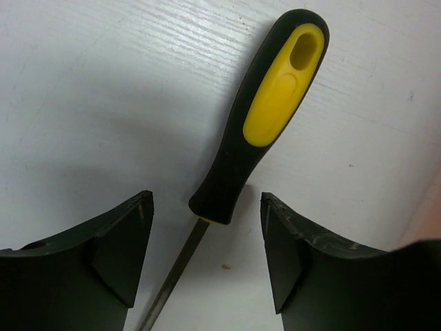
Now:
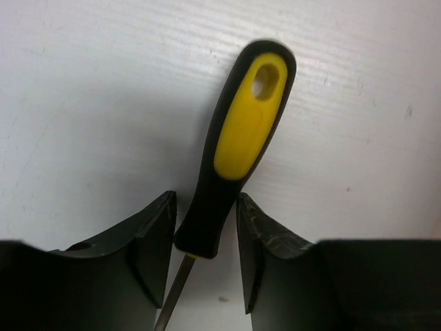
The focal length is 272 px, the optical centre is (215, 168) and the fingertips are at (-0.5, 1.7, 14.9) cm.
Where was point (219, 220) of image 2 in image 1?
[239, 184]
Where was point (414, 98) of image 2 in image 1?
[417, 85]
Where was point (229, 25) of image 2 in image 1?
out of view
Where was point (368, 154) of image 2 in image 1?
[372, 133]
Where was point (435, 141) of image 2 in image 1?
[431, 127]
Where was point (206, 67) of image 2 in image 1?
[234, 33]
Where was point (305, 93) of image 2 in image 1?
[324, 70]
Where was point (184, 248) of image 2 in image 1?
[198, 212]
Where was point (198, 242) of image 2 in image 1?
[214, 208]
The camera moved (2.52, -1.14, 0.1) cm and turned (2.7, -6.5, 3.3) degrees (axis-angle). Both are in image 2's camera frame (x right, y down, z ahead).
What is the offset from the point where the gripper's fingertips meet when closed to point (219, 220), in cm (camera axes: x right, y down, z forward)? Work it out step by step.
Same point in image 1: (239, 184)
Lens distortion: small
With the camera's turn undone = (239, 184) rotated by (-2.7, 6.5, -3.3) degrees = (272, 195)
Parallax in x = 272 - 219 = 53 px
Pixels from centre = 272 - 215 = 57 px
Depth = (focal length * move right - pixels from centre * move ahead) / parallax = (272 * 2.52 - 57 * 0.1) / 53 = (685.44 - 5.7) / 53 = 679.74 / 53 = 12.8 cm
Right of the camera = (x - centre x) * depth / focal length = (219 - 215) * 12.8 / 272 = 0.2 cm
Down from the camera = (y - centre y) * depth / focal length = (220 - 168) * 12.8 / 272 = 2.4 cm
Offset = (right, down, depth) - fingertips = (0.2, 2.4, 12.8) - (-0.5, 1.7, 14.9) = (0.7, 0.7, -2.1) cm
Between the fingers? maybe
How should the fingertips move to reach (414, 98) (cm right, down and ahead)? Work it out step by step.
Same point in image 1: (417, 85)
Lens distortion: small
With the camera's turn undone = (417, 85) rotated by (-2.7, 6.5, -3.3) degrees = (460, 78)
Parallax in x = 460 - 414 = 46 px
Pixels from centre = 460 - 215 = 245 px
Depth = (focal length * move right - pixels from centre * move ahead) / parallax = (272 * 2.52 - 245 * 0.1) / 46 = (685.44 - 24.5) / 46 = 660.94 / 46 = 14.4 cm
Right of the camera ~ 10.8 cm
Down from the camera ~ -3.7 cm
Offset = (right, down, depth) - fingertips = (10.8, -3.7, 14.4) - (-0.5, 1.7, 14.9) = (11.3, -5.4, -0.5) cm
Between the fingers? no
